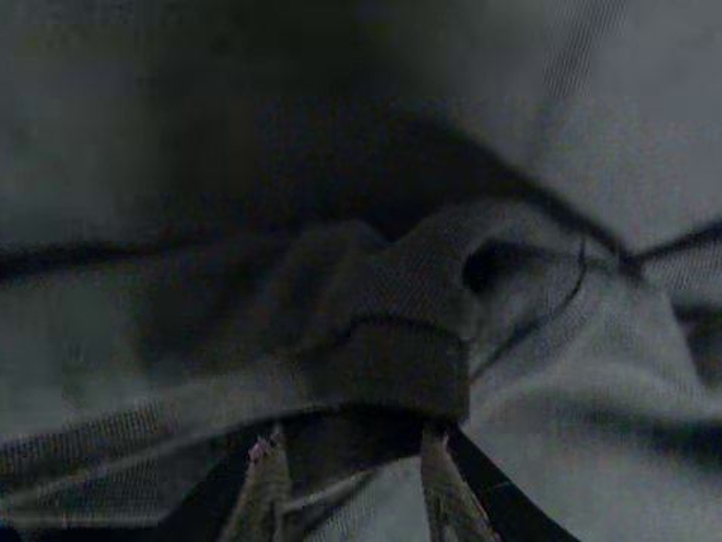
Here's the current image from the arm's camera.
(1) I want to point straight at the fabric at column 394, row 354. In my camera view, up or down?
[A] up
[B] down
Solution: [A]
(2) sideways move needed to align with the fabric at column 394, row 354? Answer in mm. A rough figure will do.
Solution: right: 10 mm
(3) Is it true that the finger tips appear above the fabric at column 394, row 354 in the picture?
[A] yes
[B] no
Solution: [B]
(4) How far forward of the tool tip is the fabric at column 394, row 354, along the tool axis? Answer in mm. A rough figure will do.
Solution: 16 mm
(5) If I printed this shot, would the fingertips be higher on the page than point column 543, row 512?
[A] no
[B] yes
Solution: [B]
